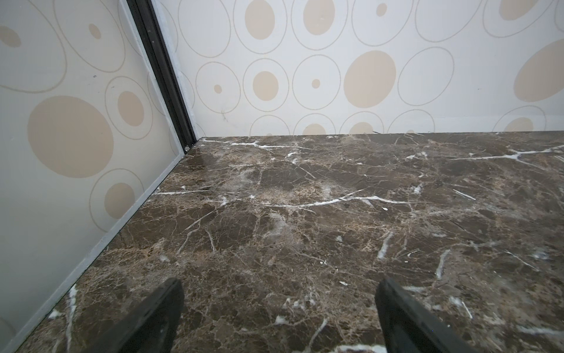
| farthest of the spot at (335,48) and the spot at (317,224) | the spot at (335,48) |
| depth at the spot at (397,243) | 23 centimeters |
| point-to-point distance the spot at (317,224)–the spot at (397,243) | 9 centimeters |
